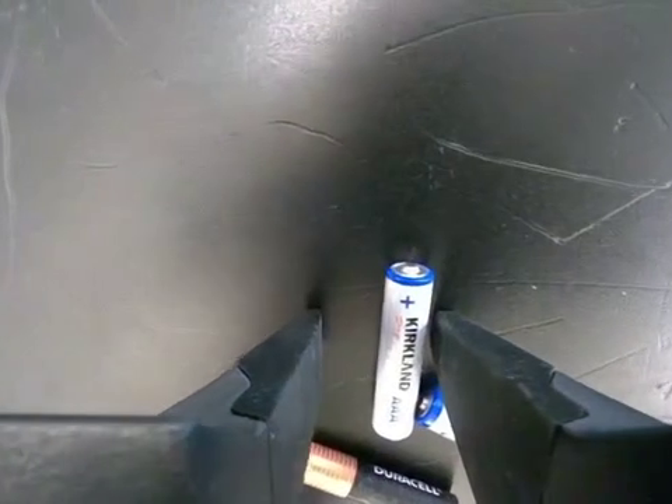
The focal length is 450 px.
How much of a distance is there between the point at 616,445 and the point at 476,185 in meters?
0.055

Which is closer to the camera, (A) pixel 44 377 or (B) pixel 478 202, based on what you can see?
(B) pixel 478 202

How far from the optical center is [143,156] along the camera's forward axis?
0.095 m

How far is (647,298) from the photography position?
3.77 inches

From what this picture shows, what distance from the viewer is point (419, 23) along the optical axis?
80 millimetres

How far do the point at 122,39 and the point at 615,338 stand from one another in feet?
0.394

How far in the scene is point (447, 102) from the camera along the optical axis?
0.279ft

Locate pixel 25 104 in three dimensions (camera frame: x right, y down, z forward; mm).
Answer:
(-64, -30, 93)

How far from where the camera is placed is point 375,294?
103 mm

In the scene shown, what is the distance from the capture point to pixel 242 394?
65 millimetres

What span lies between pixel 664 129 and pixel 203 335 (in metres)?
0.107

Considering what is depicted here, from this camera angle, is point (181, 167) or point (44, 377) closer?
point (181, 167)

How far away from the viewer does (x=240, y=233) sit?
0.327 ft

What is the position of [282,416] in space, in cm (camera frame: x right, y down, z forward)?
(-0.8, 2.4, 6.5)

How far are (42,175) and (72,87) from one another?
21 millimetres

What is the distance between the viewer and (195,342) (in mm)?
112

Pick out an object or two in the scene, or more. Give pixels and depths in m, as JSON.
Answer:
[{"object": "white battery", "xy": [406, 349], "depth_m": 0.102}, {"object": "dark copper-ended battery", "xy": [378, 475], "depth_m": 0.118}]
